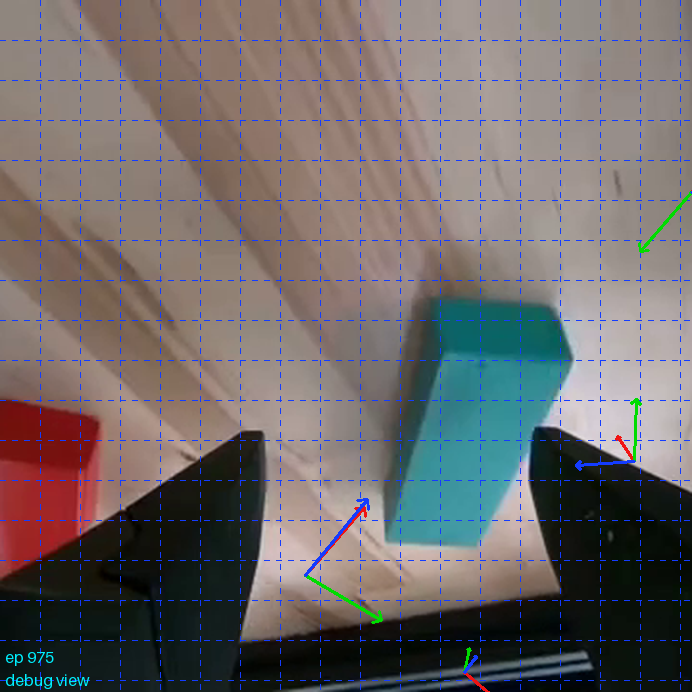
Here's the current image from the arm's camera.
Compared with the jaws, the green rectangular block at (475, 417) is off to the right.
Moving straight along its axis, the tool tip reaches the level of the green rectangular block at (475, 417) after 0.012 m.
